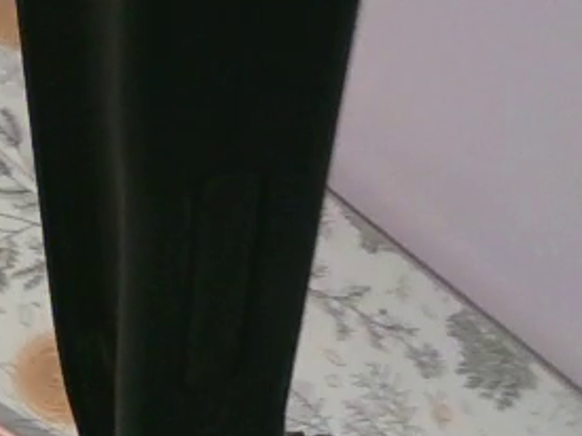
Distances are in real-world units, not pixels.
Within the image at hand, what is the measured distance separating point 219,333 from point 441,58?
336mm

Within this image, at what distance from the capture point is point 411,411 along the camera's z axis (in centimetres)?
45.6

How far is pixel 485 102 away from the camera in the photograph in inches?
15.47

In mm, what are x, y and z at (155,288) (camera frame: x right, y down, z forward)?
(-10, 5, 64)

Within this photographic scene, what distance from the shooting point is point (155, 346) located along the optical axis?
0.07 metres

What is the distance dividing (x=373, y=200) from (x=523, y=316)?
101 mm

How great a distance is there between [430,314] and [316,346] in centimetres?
7.1

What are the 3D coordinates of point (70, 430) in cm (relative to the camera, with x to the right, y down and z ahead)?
(-9.3, 8.9, 38.1)

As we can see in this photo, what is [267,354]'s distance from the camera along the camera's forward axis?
0.07m

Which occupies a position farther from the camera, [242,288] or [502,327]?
[502,327]

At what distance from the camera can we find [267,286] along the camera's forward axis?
64mm

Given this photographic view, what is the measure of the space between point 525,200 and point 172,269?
1.247 feet

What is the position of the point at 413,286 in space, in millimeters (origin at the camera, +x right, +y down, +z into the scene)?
(63, 36, 483)

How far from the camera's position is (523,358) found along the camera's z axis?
0.50m

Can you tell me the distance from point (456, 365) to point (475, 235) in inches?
2.71

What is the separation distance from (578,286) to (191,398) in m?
0.41

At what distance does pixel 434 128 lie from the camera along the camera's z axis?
419mm

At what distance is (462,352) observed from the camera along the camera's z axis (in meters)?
0.48

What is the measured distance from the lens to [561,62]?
0.36 meters
